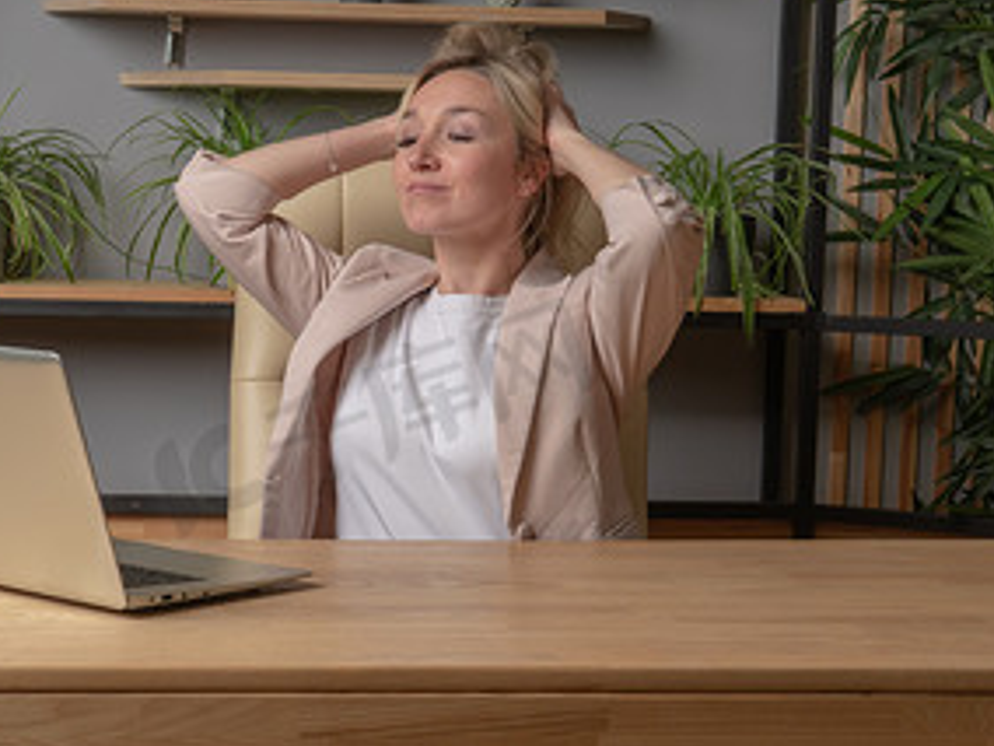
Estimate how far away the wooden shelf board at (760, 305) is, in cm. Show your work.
Endpoints: (693, 306), (806, 306)
Physical size ≈ 23.0 cm
Apparent size = 806 - 693 = 113 px
Focal length ≈ 1710 px
Depth = focal length · physical size / apparent size = 1710 · 23.0 / 113 = 348.1 cm
